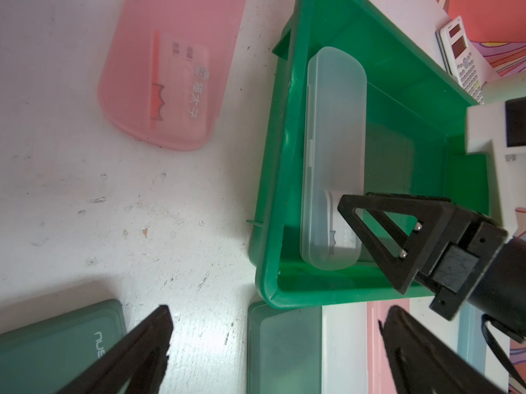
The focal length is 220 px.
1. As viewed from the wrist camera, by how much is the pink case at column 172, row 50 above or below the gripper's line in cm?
Aligning the fingers with the pink case at column 172, row 50, as seen in the wrist camera, takes a vertical move of 10.3 centimeters up.
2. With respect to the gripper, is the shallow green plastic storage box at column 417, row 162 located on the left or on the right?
Compared with the jaws, the shallow green plastic storage box at column 417, row 162 is off to the right.
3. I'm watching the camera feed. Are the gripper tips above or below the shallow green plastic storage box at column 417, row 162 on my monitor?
The gripper tips appear below the shallow green plastic storage box at column 417, row 162 in the picture.
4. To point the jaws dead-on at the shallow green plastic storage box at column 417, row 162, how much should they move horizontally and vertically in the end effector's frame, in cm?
To center the shallow green plastic storage box at column 417, row 162 on the tool axis, the gripper moves 21.4 centimeters right and 2.3 centimeters down.
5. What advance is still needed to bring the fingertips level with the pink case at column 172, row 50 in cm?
Projected onto the approach axis, the distance from the fingertips to the pink case at column 172, row 50 comes to 12.0 centimeters.
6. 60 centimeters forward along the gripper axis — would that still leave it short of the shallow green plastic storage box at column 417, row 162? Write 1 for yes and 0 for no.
0
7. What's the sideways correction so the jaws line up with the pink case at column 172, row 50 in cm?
Centering the tool tip on the pink case at column 172, row 50 calls for a sideways translation of 7.4 centimeters left.
